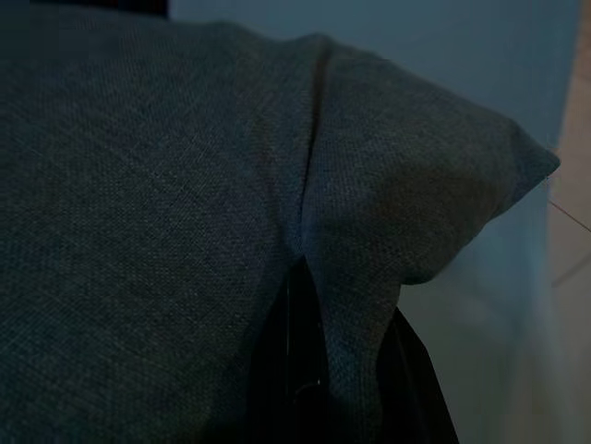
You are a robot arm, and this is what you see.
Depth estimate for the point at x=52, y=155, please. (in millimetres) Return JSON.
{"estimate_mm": 97}
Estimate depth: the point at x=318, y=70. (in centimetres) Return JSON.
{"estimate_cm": 12.6}
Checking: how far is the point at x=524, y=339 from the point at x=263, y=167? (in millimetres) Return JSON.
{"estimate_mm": 297}
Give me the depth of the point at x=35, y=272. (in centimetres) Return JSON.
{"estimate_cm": 8.2}
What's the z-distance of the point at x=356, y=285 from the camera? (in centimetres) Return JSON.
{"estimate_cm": 7.8}
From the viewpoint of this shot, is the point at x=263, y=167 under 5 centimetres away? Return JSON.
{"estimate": false}
